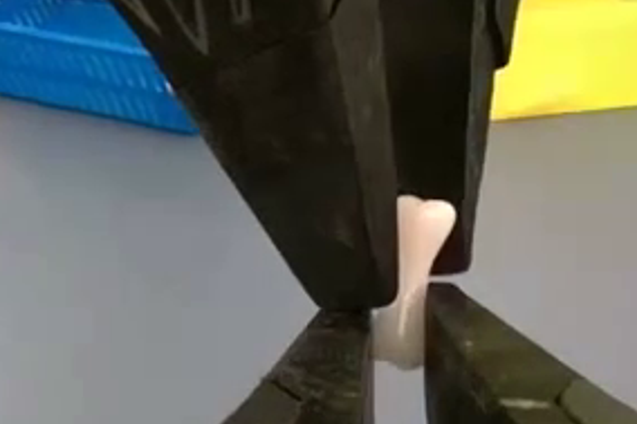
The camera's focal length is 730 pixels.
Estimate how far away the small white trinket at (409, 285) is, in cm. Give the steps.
Real span ≈ 2.5 cm
Endpoints: (393, 365), (428, 200)
Span in the image = √((428 - 393)² + (365 - 200)²) = 169 px
Distance = focal length · real span / span in the image = 730 · 2.5 / 169 = 10.8 cm
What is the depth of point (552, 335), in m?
0.281
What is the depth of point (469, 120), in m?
0.116
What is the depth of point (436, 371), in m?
0.092
